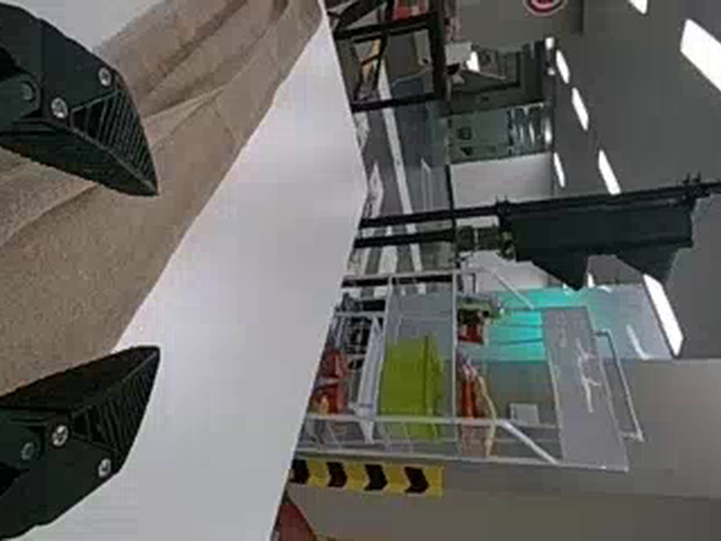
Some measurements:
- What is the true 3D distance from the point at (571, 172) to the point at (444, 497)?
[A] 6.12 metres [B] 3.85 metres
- A
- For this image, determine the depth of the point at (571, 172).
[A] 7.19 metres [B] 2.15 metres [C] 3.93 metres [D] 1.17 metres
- A
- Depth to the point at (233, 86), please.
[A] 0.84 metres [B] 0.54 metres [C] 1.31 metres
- B
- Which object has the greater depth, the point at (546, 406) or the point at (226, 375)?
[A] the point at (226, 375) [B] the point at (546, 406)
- B
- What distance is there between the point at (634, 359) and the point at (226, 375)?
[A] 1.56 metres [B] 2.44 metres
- B
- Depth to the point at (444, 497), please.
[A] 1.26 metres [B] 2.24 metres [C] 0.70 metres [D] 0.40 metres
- B
